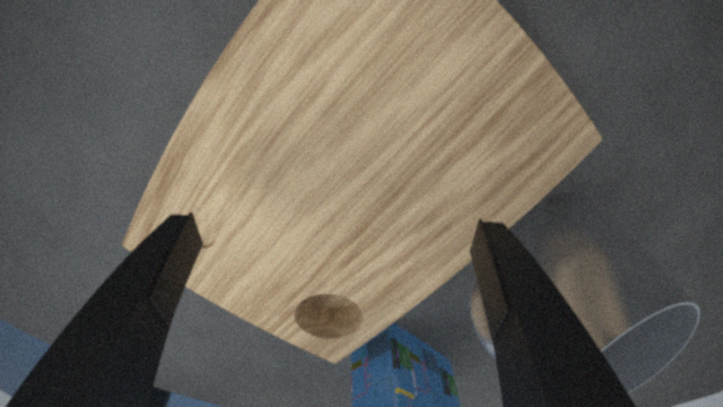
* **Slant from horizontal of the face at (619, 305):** 89°
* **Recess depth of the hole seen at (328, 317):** 1.0 inches
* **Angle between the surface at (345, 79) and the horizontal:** 0°
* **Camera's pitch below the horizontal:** 59°
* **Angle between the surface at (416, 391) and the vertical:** 0°
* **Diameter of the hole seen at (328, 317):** 1.5 inches
